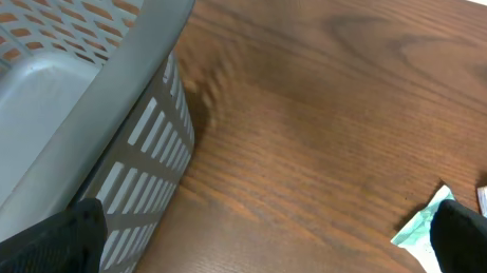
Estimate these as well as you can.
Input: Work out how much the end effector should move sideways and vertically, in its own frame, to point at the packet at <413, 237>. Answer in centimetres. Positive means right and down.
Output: [15.4, 21.4]
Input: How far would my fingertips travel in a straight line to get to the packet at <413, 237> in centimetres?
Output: 32.1
